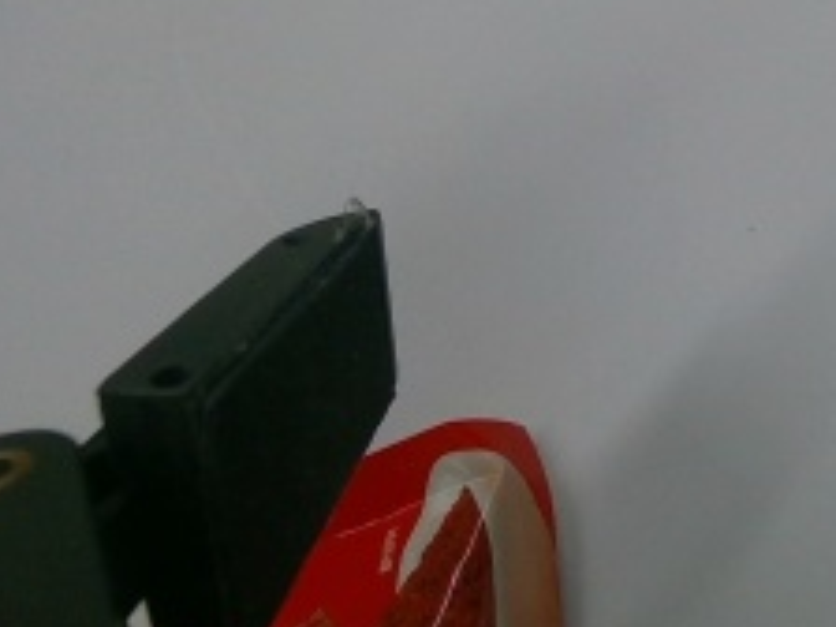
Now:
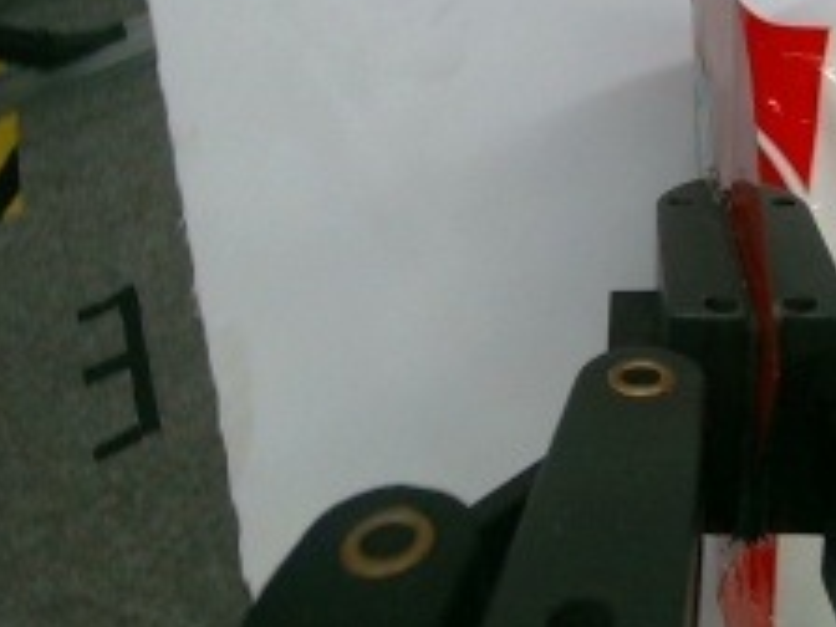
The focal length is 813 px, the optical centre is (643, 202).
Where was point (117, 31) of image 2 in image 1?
out of view
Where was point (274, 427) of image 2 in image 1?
out of view
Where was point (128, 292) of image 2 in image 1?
out of view
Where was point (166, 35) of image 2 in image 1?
out of view
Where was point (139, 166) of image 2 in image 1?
out of view
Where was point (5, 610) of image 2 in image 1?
out of view
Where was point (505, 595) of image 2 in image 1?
on the gripper
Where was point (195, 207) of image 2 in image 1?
out of view
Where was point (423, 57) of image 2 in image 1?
out of view
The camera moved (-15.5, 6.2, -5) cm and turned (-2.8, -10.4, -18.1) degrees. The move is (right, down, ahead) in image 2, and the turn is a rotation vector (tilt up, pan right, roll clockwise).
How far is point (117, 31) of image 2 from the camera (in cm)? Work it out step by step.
In image 1: out of view, so can't triangulate
Depth ≈ 120.7 cm
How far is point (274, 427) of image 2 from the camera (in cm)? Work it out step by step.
In image 1: out of view, so can't triangulate
Depth ≈ 18.6 cm
